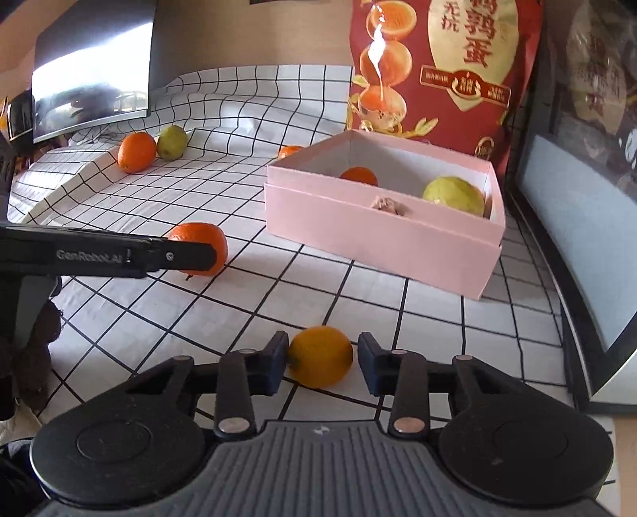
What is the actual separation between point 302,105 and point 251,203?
0.903 ft

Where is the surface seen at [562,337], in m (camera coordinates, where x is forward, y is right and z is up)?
(0.179, 0.197, -0.057)

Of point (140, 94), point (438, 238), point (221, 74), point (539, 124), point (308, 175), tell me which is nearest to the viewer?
point (438, 238)

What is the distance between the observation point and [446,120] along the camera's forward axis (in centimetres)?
31.8

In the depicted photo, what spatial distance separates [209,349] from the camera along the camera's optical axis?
171 millimetres

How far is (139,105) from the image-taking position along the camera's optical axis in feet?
1.402

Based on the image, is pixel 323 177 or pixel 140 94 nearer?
pixel 323 177

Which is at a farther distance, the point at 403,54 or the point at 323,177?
the point at 403,54

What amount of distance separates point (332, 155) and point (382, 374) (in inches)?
11.88

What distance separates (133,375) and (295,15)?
57.4 centimetres

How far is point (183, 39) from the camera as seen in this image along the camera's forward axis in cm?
45.6

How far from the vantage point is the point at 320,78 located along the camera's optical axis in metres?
0.444

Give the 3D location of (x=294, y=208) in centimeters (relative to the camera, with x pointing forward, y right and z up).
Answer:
(24.7, -2.2, 5.0)

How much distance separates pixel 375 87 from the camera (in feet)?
1.157

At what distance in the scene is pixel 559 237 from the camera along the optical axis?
217mm

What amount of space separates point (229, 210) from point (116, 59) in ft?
1.641

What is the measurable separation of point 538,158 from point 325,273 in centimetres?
31.0

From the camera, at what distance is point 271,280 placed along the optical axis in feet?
0.740

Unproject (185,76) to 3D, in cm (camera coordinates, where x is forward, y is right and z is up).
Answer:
(49.9, -29.5, 41.6)

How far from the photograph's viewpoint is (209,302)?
204 millimetres

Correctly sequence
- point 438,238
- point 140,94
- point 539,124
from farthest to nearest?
point 140,94 > point 539,124 > point 438,238

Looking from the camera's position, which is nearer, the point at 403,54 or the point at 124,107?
the point at 403,54

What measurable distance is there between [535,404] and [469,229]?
15.7 centimetres
